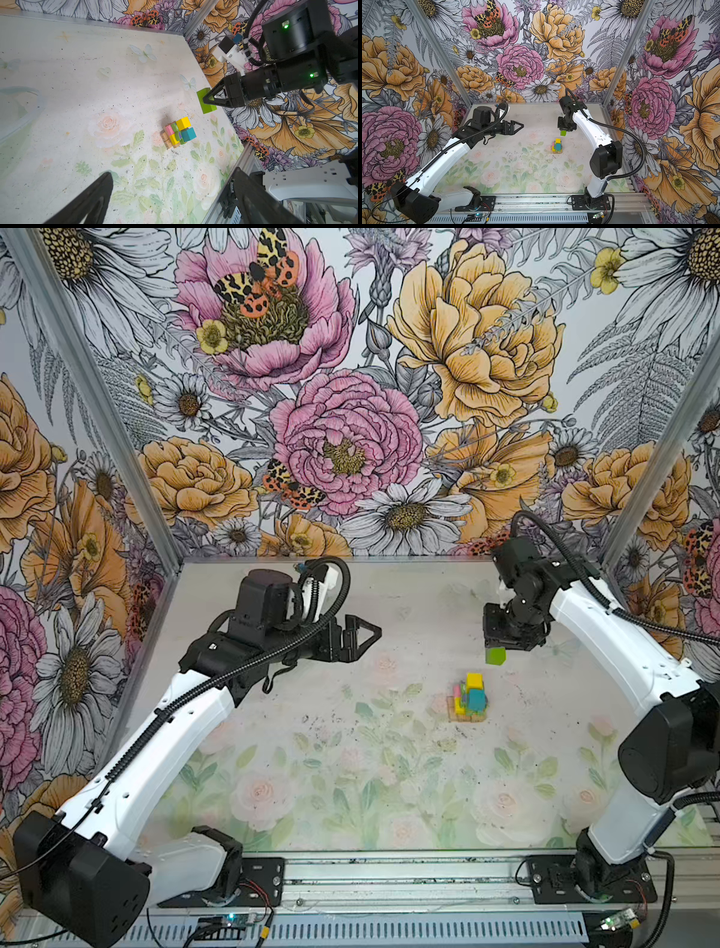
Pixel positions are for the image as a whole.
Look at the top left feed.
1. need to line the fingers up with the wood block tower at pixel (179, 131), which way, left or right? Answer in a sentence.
With respect to the fingers, the wood block tower at pixel (179, 131) is located on the right.
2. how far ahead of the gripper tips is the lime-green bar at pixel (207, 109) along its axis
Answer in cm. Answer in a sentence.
The lime-green bar at pixel (207, 109) lies ahead of the gripper tips, along the gripper axis, by 23.9cm.
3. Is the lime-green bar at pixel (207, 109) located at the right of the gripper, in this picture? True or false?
true
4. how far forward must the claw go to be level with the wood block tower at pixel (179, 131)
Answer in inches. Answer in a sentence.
The forward offset of the wood block tower at pixel (179, 131) from the gripper's fingertips along the approach axis is 10.1in.
